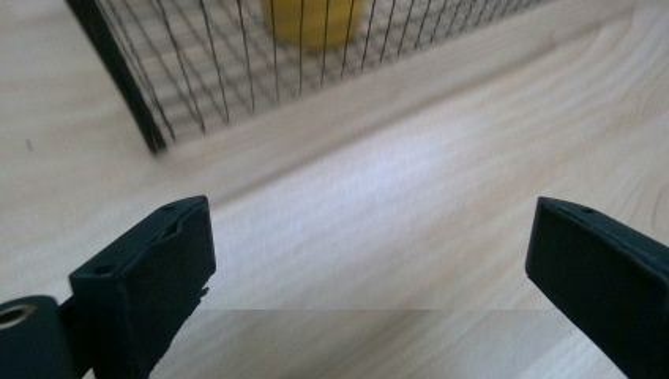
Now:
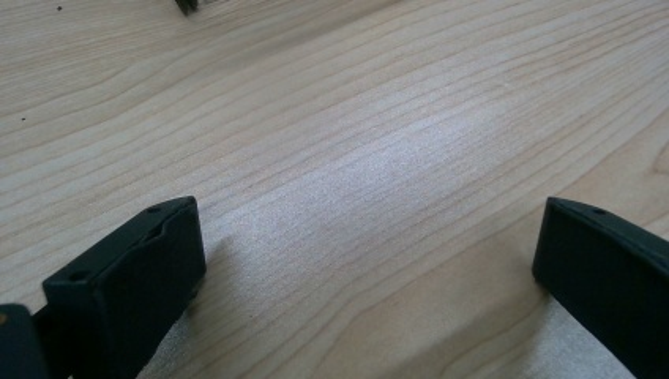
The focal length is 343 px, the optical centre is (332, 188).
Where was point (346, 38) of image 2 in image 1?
[302, 182]
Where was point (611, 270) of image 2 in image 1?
on the gripper
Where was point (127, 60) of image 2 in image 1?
[96, 206]
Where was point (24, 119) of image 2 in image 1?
out of view
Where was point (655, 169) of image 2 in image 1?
hidden
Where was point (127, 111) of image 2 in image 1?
hidden
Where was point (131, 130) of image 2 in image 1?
hidden
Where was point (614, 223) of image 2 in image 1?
on the gripper
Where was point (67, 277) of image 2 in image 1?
on the gripper
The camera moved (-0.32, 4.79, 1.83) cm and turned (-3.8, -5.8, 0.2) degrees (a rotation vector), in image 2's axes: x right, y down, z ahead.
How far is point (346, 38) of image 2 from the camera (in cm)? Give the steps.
Same point in image 1: (302, 182)
Lens distortion: small
With the camera's turn undone = (302, 182) rotated by (3.8, 5.8, -0.2) degrees = (337, 159)
Shift in y = 159 - 38 = 121 px
Pixels from centre = 159 - 188 = -29 px
Depth = (focal length * move down - pixels from centre * move ahead) / shift = (343 * 4.79 - (-29) * 1.83) / 121 = (1642.97 - (-53.07)) / 121 = 1696.04 / 121 = 14.0 cm
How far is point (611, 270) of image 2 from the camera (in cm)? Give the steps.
Same point in image 1: it moves with the camera, so can't triangulate
Estimated depth ≈ 6.7 cm
